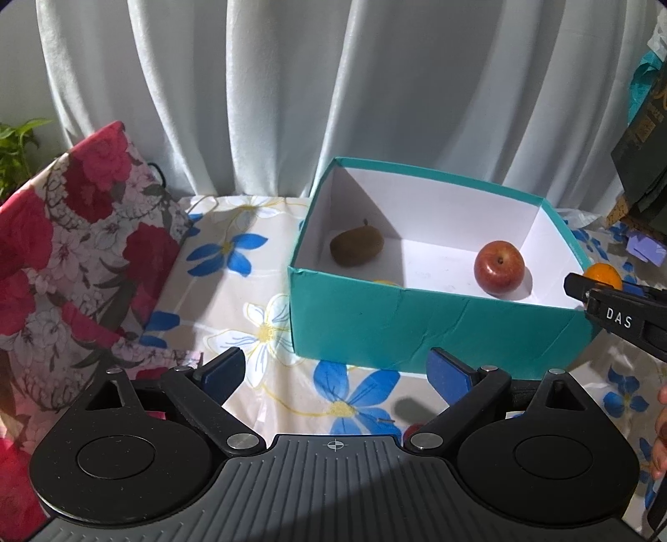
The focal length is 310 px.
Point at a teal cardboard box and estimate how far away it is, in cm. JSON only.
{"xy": [417, 329], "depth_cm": 22.8}
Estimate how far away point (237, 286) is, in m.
0.341
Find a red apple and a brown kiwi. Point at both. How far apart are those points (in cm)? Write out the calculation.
Red apple: pixel (499, 267), depth: about 32.3 cm
Brown kiwi: pixel (357, 247), depth: about 35.9 cm
Gap across the image: about 16.5 cm
Depth gap = 35.9 - 32.3 = 3.6 cm
Straight-line distance = sqrt(gap across the image^2 + depth gap^2) = sqrt(16.5^2 + 3.6^2) = 16.9 cm
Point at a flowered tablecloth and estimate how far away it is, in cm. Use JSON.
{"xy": [259, 267], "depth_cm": 36.5}
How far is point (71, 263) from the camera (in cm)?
22.3
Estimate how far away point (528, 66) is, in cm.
33.4
